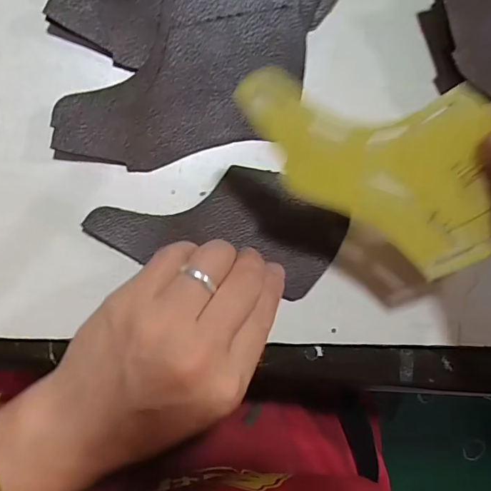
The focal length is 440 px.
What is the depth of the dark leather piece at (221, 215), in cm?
25.5
